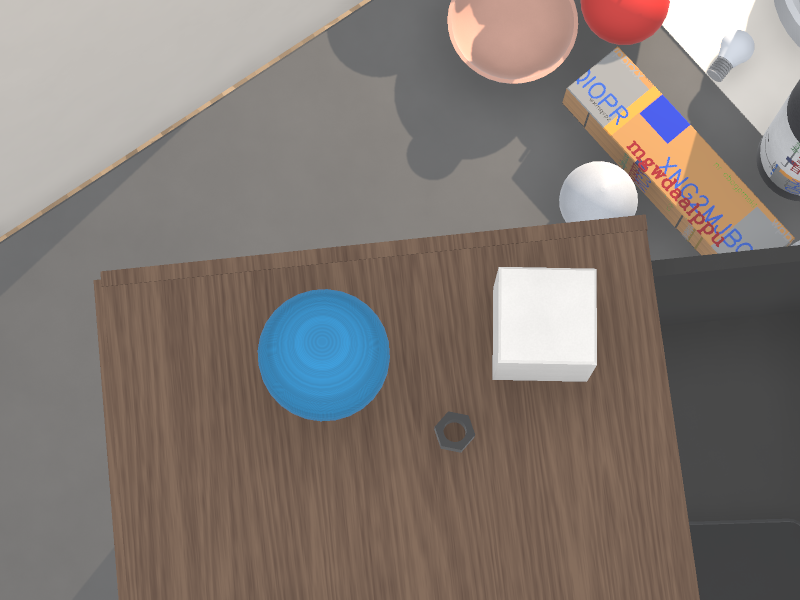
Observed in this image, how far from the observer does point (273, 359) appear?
831 mm

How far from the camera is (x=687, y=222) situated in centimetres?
139.7

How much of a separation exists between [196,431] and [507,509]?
14.4 centimetres

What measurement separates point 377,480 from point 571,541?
0.09 m

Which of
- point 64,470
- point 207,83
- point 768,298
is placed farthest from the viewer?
point 207,83

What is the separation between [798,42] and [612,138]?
169 millimetres

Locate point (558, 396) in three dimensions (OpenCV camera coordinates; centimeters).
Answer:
(7.2, 4.4, 87.8)

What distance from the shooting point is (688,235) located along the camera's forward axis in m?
1.42

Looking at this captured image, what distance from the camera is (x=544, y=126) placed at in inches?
56.91

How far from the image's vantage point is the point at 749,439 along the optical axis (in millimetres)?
1042

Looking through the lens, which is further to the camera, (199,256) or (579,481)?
(199,256)

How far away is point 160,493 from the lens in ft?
2.84

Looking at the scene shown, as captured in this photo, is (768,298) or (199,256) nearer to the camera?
(768,298)

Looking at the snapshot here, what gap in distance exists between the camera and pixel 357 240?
4.672 ft

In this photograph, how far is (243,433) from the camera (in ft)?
2.86

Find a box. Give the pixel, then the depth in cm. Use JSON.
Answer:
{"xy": [670, 160], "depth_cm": 140.3}

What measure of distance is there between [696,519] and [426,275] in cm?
24.2

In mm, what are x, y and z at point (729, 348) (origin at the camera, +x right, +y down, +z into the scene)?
(179, 26, 1053)

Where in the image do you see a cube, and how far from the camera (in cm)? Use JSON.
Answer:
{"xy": [544, 324], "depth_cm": 84.1}
